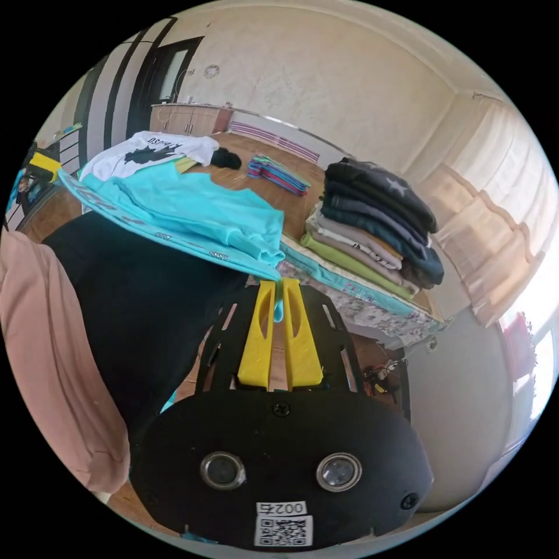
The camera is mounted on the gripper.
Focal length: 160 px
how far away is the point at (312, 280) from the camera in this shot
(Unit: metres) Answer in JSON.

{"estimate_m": 0.68}

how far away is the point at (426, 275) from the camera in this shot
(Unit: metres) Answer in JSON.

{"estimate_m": 0.58}

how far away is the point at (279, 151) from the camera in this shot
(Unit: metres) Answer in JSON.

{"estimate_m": 1.79}

